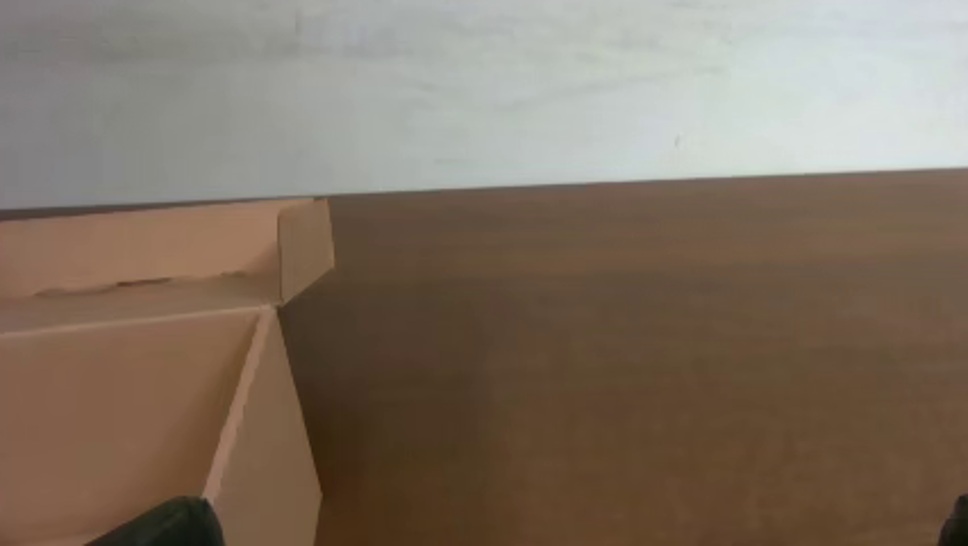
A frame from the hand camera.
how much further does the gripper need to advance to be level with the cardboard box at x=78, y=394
15.8 cm more.
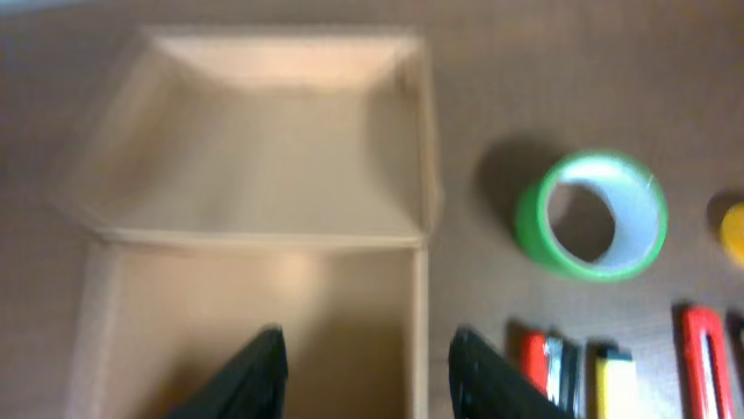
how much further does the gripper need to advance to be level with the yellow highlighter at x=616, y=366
13.4 cm more.
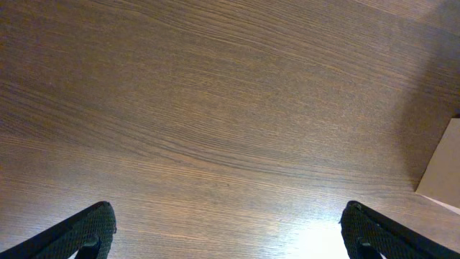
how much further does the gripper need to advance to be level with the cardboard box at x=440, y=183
21.4 cm more.
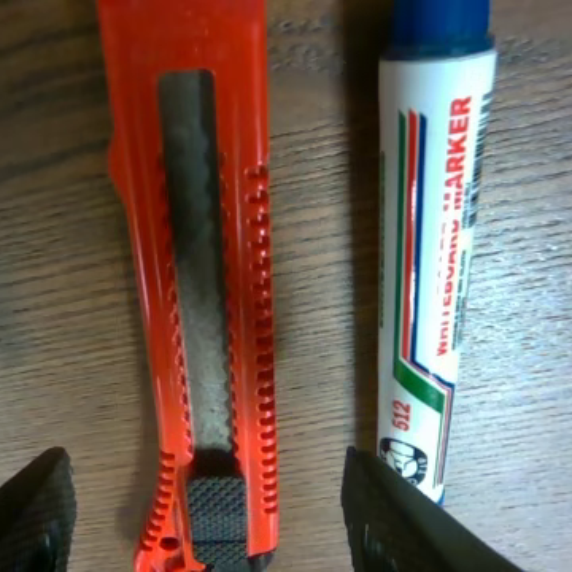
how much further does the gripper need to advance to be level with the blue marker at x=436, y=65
0.5 cm more.
